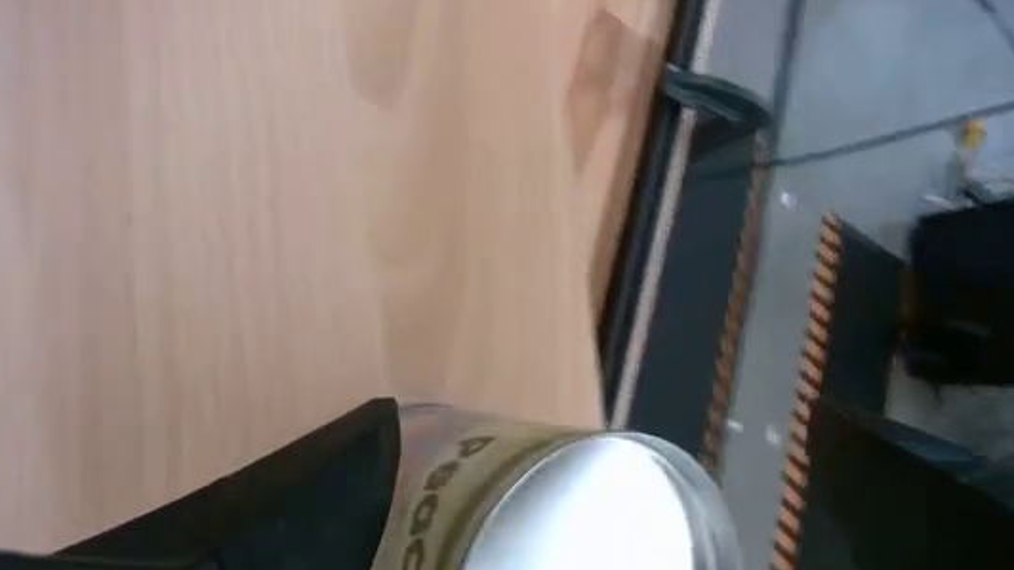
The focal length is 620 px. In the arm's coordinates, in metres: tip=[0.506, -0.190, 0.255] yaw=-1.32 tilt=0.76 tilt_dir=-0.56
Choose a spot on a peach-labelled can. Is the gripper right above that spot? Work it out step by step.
Peach-labelled can: pixel (561, 551)
Where the gripper would land: (556, 418)
Gap right in the picture ≈ -0.001 m
Gap up in the picture ≈ -0.025 m
Picture right, in the arm's axes = (cos(yaw), sin(yaw)) = (cos(-1.32), sin(-1.32)) = (0.248, -0.969)
Picture up, in the arm's axes = (-sin(yaw), cos(yaw)) = (0.969, 0.248)
Move = gap right × picture right + gap up × picture up = -0.001 × (0.248, -0.969) + (-0.025) × (0.969, 0.248) = (-0.024, -0.005) m
Target = tip + move = (0.506, -0.190) + (-0.024, -0.005) = (0.482, -0.195) m
Length of the move = √((-0.024)² + (-0.005)²) = 0.025 m
Lined up (within 0.02 m)? 0.025 ≥ 0.02, so no
